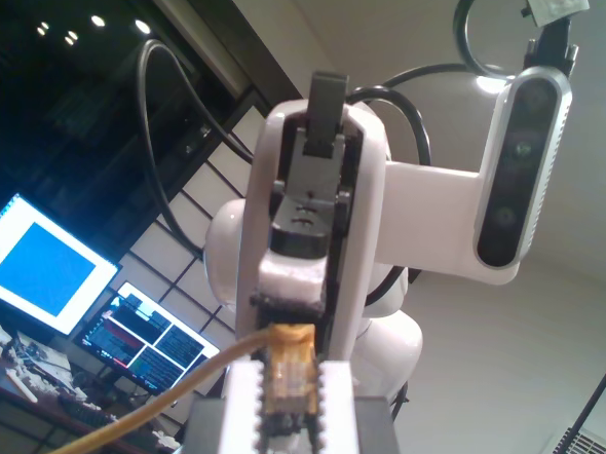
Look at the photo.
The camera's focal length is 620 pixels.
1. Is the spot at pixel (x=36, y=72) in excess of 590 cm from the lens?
No.
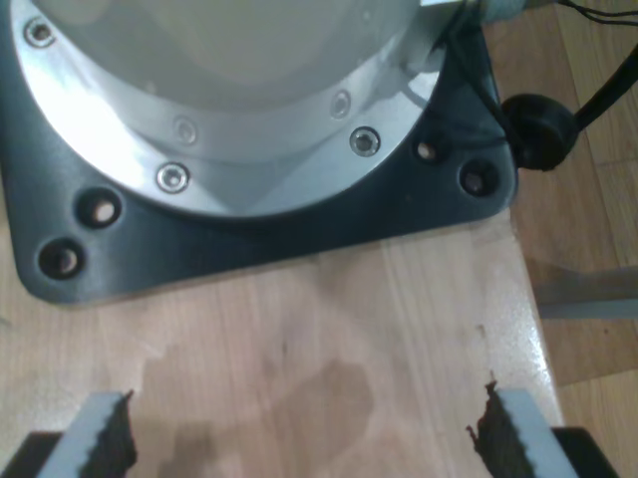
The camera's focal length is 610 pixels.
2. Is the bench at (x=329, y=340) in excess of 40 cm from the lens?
No.
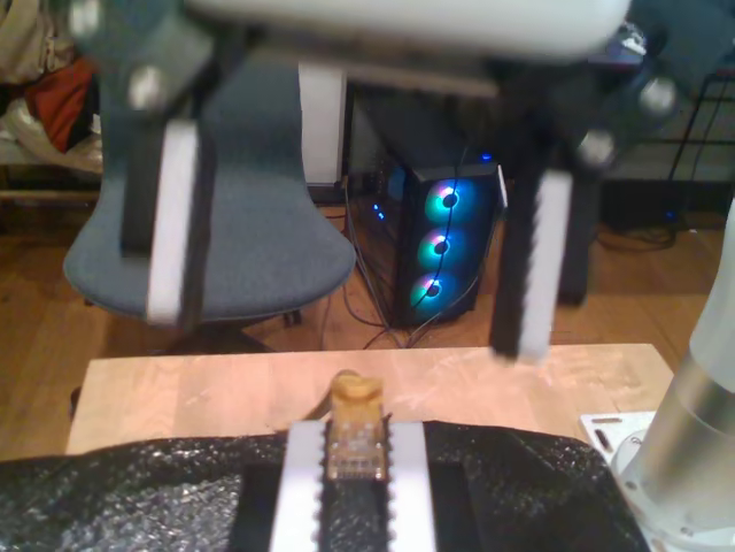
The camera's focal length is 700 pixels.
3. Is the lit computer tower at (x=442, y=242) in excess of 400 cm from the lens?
No.
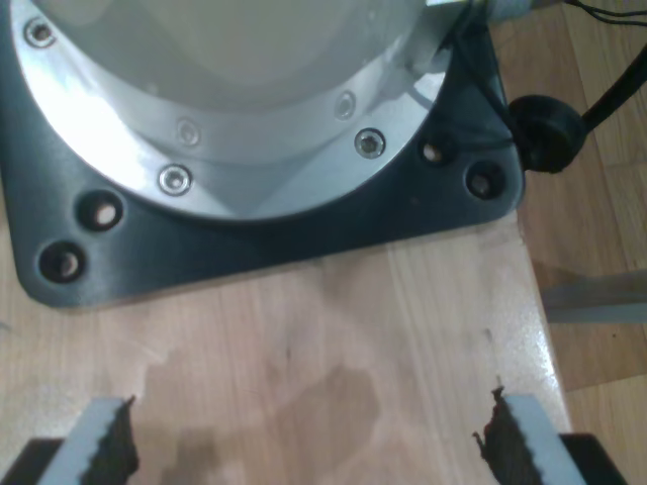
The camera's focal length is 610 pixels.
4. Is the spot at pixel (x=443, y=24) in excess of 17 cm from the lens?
No.
